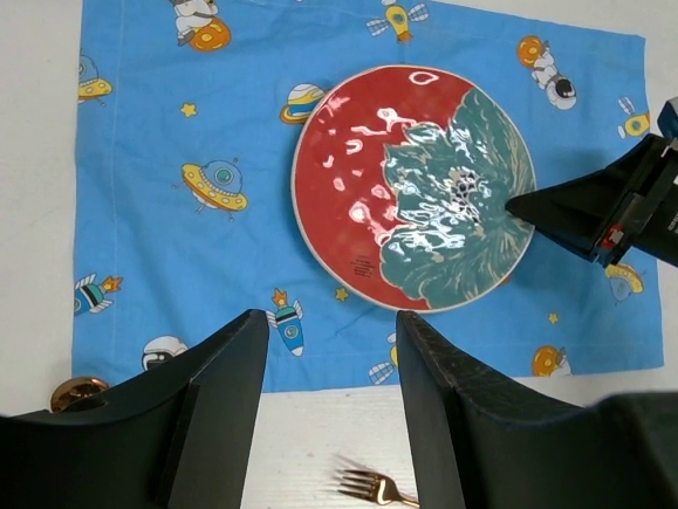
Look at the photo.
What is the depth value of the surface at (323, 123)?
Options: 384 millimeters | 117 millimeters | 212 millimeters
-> 384 millimeters
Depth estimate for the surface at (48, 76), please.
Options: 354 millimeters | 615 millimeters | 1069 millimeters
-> 354 millimeters
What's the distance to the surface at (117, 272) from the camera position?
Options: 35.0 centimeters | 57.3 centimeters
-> 35.0 centimeters
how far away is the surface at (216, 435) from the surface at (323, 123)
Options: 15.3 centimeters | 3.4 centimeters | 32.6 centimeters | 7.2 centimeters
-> 32.6 centimeters
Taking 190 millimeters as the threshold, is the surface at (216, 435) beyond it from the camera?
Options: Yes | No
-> No
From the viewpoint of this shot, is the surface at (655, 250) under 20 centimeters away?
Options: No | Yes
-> No
